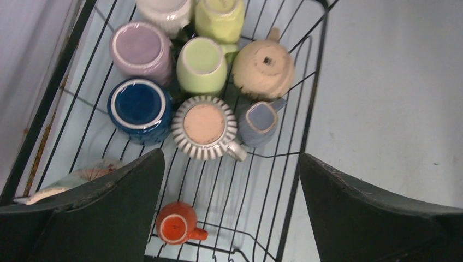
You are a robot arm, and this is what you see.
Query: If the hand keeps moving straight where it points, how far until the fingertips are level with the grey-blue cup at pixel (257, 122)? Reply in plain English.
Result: 141 mm from the fingertips.
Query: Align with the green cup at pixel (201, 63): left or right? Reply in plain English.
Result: For the green cup at pixel (201, 63), it's left.
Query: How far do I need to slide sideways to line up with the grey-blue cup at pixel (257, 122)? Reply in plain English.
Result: 38 mm to the right.
